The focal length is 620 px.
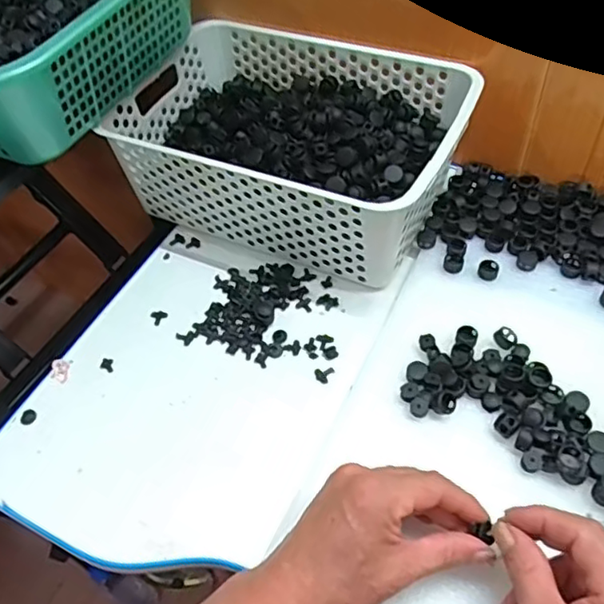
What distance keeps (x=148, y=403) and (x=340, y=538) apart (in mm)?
216

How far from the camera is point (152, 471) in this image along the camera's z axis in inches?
18.12

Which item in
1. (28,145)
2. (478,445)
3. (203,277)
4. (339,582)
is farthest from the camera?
(203,277)

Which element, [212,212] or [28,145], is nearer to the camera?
[28,145]

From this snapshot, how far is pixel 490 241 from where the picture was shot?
1.809 feet

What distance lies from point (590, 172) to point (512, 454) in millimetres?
297

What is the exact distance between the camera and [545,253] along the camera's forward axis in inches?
21.11

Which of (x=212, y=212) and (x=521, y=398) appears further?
(x=212, y=212)

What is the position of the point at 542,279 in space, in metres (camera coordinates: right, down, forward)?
(0.205, -0.019, 0.527)

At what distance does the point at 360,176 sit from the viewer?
519 mm

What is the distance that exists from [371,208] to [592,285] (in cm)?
20.7

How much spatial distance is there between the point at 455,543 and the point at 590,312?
240 mm

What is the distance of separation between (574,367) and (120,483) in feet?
1.160

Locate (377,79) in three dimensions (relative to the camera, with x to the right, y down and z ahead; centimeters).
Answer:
(7.4, -21.8, 60.4)

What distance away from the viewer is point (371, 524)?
34.6 cm

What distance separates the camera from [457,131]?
0.496 m

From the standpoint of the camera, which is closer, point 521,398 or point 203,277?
point 521,398

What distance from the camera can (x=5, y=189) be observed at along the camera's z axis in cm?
53.8

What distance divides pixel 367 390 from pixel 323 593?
0.560 feet

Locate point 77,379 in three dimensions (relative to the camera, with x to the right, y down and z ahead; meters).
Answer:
(-0.188, 0.064, 0.515)

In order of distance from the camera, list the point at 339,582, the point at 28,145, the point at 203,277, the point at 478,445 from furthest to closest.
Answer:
the point at 203,277 → the point at 28,145 → the point at 478,445 → the point at 339,582

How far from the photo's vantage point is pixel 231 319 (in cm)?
53.8

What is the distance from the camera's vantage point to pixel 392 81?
0.598 metres
